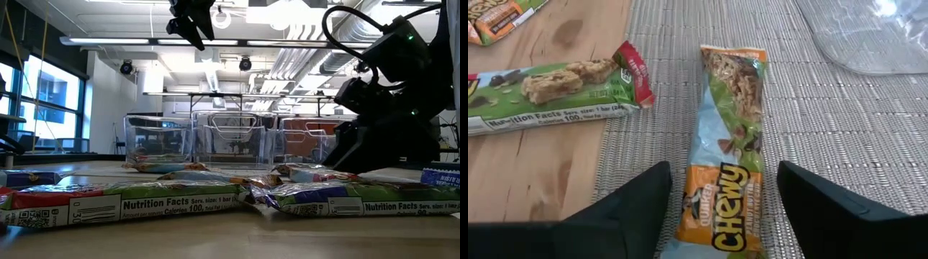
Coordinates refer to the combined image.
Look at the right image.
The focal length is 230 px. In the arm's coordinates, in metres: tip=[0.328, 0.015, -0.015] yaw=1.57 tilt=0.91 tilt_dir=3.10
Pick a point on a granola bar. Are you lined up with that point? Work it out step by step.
Granola bar: pixel (728, 173)
Spot straight below the gripper: (724, 170)
Offset right in the picture ≈ -0.001 m
Offset up in the picture ≈ -0.008 m
Picture right, in the arm's axes = (cos(yaw), sin(yaw)) = (cos(1.57), sin(1.57)) = (0.001, 1.000)
Picture up, in the arm's axes = (-sin(yaw), cos(yaw)) = (-1.000, 0.001)
Move = offset right × picture right + offset up × picture up = -0.001 × (0.001, 1.000) + (-0.008) × (-1.000, 0.001) = (0.008, -0.001) m
Target = tip + move = (0.328, 0.015) + (0.008, -0.001) = (0.336, 0.014) m
Distance to move = √(0.008² + (-0.001)²) = 0.008 m
Lined up (within 0.02 m)? 0.008 < 0.02, so yes
